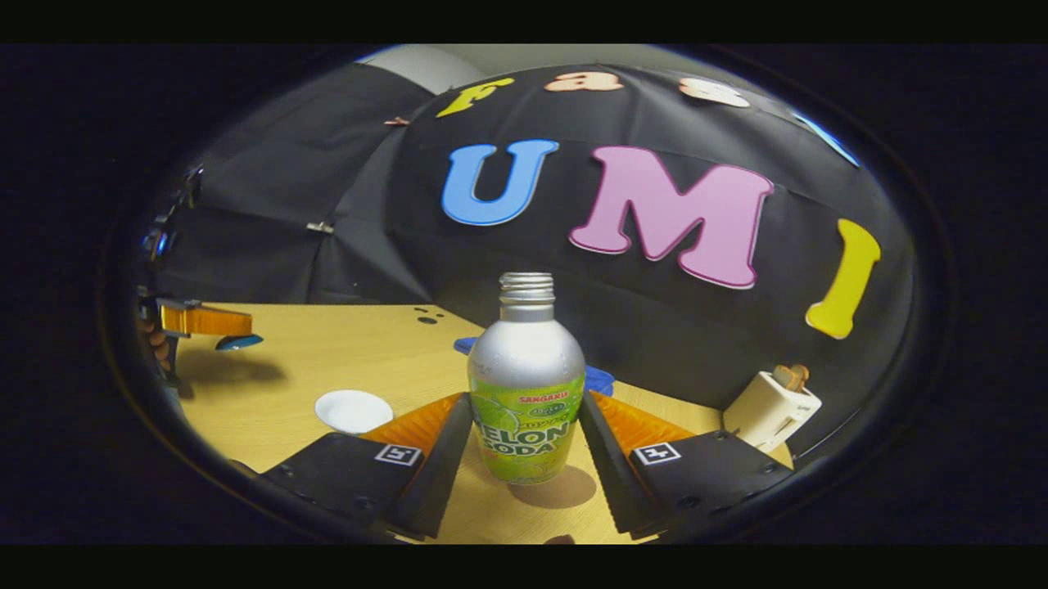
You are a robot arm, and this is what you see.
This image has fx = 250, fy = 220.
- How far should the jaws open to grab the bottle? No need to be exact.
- about 0.06 m
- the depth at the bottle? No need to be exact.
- about 0.11 m
